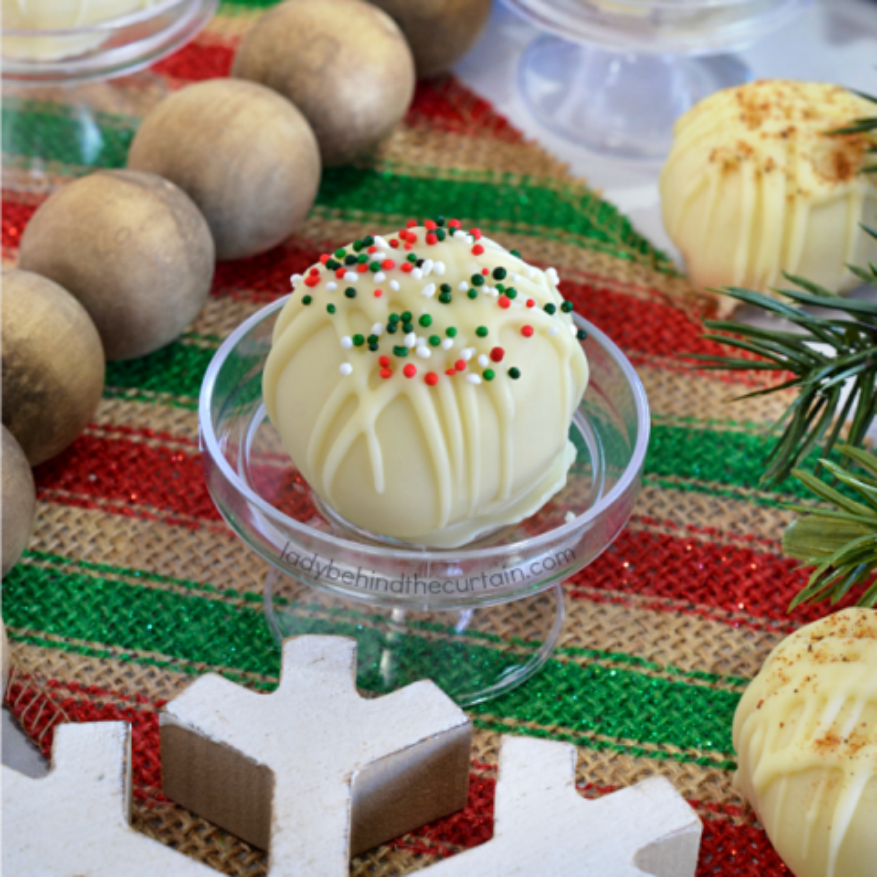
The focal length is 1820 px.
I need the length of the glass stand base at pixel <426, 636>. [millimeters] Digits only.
41

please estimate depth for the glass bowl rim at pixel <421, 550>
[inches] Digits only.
10

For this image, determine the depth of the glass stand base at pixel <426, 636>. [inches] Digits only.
10

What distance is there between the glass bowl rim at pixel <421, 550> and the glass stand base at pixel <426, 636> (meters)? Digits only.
0.02

